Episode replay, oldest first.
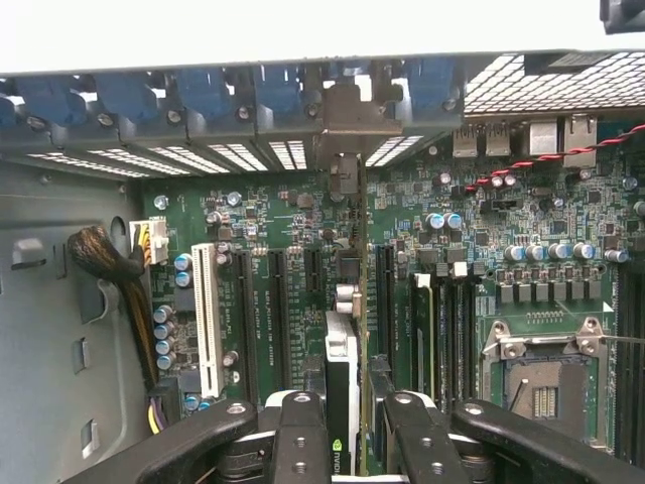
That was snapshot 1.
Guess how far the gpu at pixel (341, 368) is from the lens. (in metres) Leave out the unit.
0.132
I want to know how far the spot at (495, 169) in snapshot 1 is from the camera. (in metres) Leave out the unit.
0.227
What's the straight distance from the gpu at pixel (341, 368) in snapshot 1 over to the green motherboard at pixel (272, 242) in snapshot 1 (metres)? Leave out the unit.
0.112
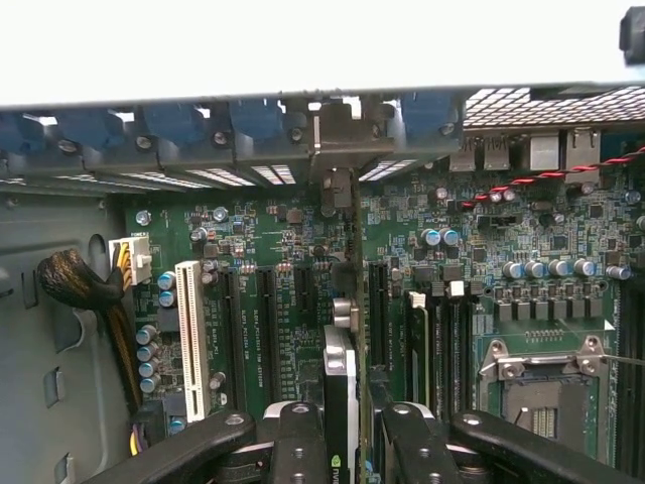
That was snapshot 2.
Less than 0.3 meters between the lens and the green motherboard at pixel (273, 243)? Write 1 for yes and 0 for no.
1
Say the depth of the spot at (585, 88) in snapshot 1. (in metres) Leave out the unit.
0.156
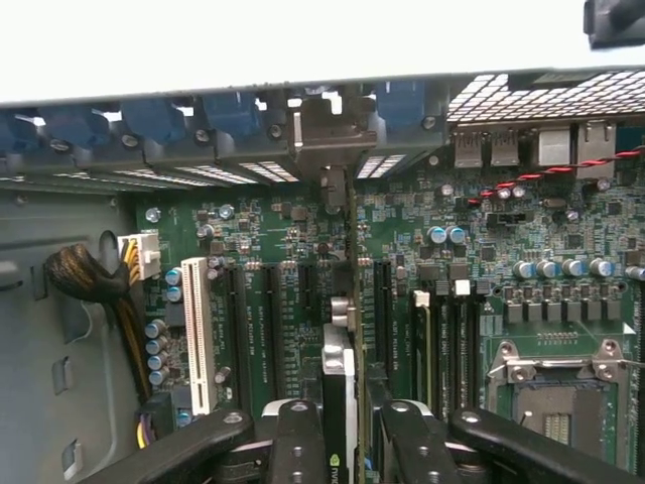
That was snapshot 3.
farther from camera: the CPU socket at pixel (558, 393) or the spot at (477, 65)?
CPU socket at pixel (558, 393)
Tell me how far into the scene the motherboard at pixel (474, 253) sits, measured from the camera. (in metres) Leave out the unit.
0.215
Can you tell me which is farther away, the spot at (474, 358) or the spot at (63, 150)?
spot at (474, 358)
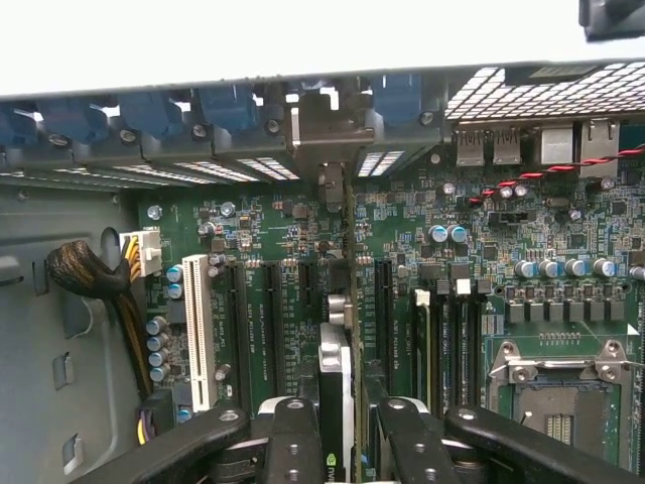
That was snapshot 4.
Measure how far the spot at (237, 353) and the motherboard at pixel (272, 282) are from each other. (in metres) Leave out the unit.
0.046
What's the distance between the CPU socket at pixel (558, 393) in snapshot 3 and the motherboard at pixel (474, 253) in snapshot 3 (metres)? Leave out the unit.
0.091
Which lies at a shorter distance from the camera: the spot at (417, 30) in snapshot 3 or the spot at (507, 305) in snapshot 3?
spot at (417, 30) in snapshot 3
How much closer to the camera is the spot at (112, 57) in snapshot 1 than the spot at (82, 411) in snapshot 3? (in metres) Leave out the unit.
0.107
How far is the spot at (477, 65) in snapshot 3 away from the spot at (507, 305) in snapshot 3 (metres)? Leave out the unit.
0.179
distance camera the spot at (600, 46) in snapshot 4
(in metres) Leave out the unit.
0.063
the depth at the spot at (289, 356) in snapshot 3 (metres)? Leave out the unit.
0.225
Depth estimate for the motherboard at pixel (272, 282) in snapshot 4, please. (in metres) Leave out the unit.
0.220
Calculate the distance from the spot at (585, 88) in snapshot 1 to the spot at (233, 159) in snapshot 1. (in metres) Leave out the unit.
0.145
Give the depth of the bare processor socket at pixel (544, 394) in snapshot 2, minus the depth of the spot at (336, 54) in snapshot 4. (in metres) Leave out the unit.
0.162
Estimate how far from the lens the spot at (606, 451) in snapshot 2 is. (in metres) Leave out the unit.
0.232
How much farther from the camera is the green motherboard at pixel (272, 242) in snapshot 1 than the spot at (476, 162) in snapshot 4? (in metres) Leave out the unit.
0.033
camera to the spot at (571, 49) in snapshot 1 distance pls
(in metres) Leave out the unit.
0.077
